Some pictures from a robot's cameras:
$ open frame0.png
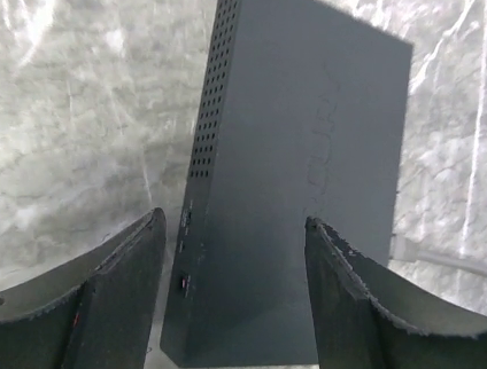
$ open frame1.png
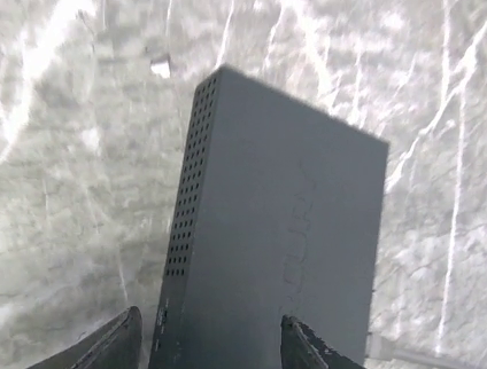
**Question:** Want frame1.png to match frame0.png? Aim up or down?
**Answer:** down

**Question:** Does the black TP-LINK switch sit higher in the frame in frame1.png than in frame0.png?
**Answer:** no

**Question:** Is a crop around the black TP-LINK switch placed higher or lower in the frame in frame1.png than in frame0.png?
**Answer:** lower

